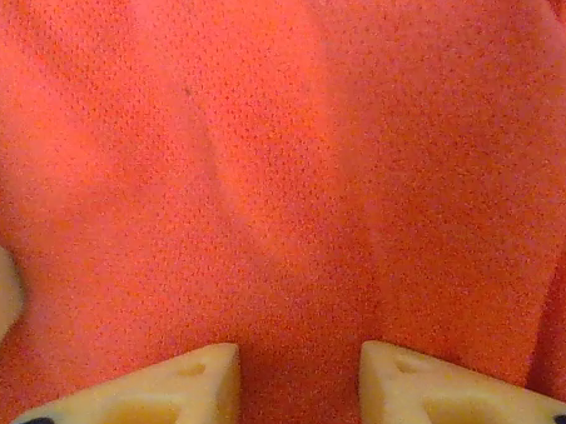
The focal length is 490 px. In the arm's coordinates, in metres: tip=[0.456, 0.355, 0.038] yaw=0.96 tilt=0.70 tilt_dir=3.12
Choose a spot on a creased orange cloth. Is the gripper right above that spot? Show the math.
Creased orange cloth: at (296, 125)
Going straight down, the gripper lands at: (301, 364)
Gap right in the image ≈ 0.003 m
Gap up in the image ≈ 0.044 m
Image right, in the arm's axes = (cos(yaw), sin(yaw)) = (cos(0.96), sin(0.96)) = (0.574, 0.819)
Image up, in the arm's axes = (-sin(yaw), cos(yaw)) = (-0.819, 0.574)
Move = gap right * image right + gap up * image up = 0.003 * (0.574, 0.819) + 0.044 * (-0.819, 0.574) = (-0.034, 0.028) m
New position = tip + move = (0.456, 0.355) + (-0.034, 0.028) = (0.422, 0.383) m
Length of the move = sqrt((-0.034)^2 + 0.028^2) = 0.044 m
Lined up (within 0.02 m)? 0.044 >= 0.02, so no
